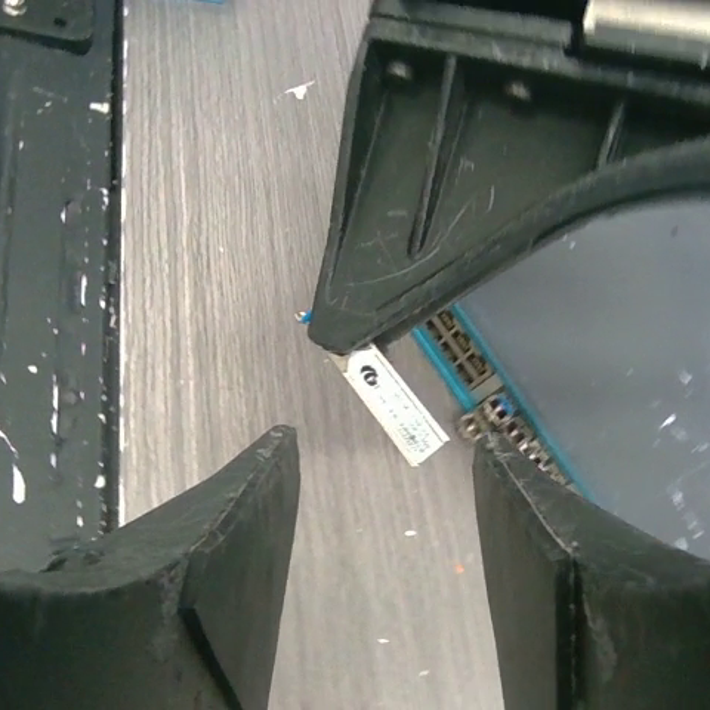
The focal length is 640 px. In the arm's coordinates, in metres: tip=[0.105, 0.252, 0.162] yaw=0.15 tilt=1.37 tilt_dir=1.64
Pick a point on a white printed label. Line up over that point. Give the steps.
White printed label: at (394, 406)
Going straight down, the gripper lands at: (250, 555)
Gap right in the picture ~ 0.010 m
Gap up in the picture ~ 0.018 m
Picture right, in the arm's axes = (cos(yaw), sin(yaw)) = (cos(0.15), sin(0.15)) = (0.989, 0.149)
Picture up, in the arm's axes = (-sin(yaw), cos(yaw)) = (-0.149, 0.989)
Move = gap right * picture right + gap up * picture up = 0.010 * (0.989, 0.149) + 0.018 * (-0.149, 0.989) = (0.007, 0.019) m
New position = tip + move = (0.105, 0.252) + (0.007, 0.019) = (0.112, 0.271) m
Distance to move = sqrt(0.007**2 + 0.019**2) = 0.02025 m
Lined up before the move (within 0.02 m)? 0.02025 >= 0.02, so no
